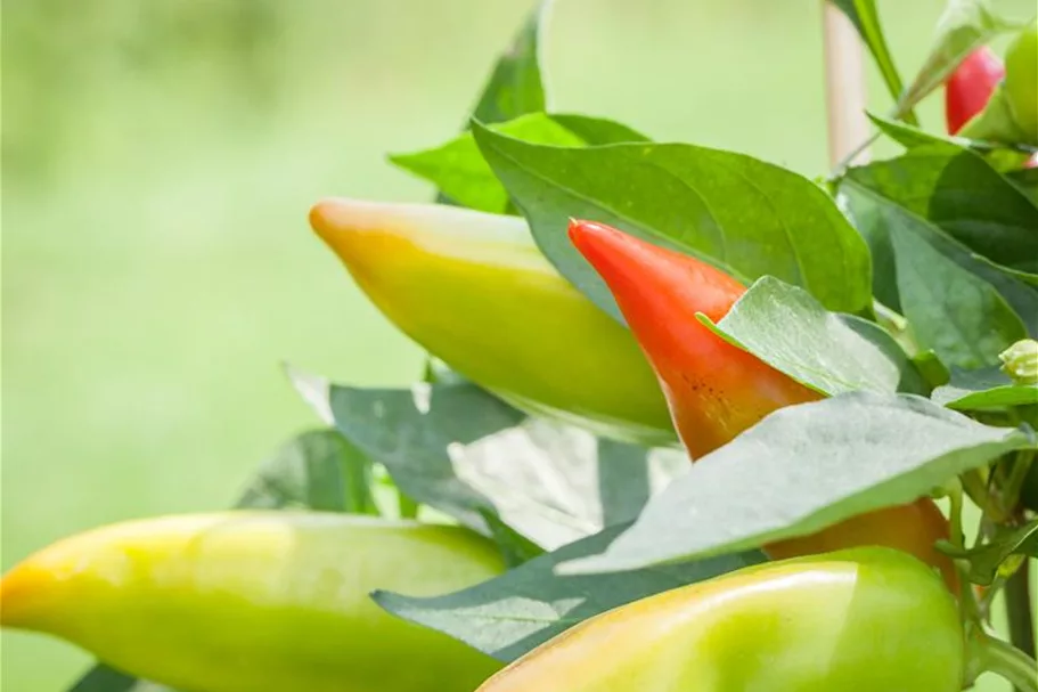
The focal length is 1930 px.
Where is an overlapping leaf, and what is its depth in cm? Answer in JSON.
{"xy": [685, 212], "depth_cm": 39.9}
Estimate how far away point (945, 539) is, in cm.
37.8
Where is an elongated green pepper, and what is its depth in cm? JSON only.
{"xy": [498, 312], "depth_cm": 41.7}
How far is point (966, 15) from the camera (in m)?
0.443
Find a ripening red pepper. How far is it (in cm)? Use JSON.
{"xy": [727, 377], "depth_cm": 36.7}
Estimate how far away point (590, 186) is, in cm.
39.3
